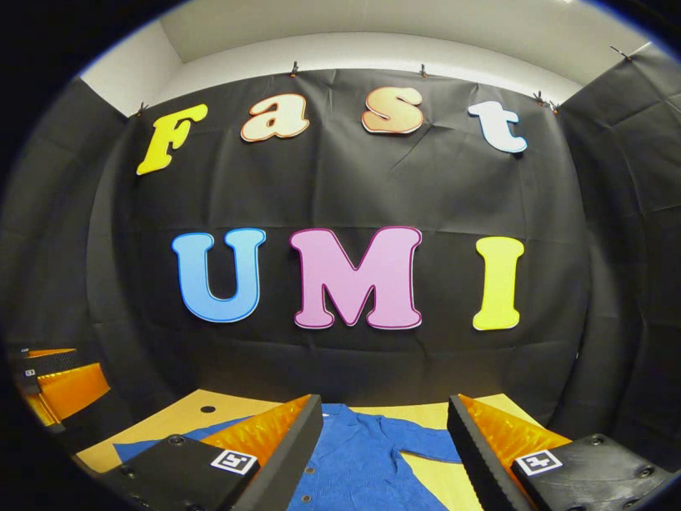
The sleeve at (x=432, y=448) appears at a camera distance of 454 millimetres.
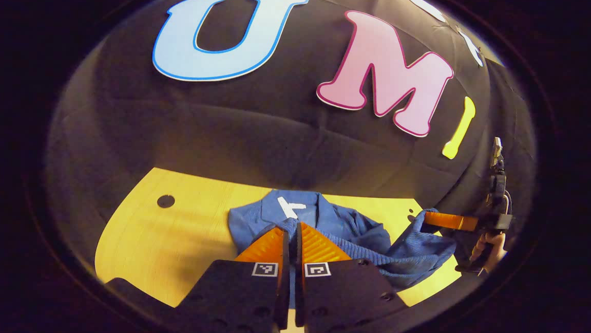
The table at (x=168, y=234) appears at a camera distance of 274 millimetres.
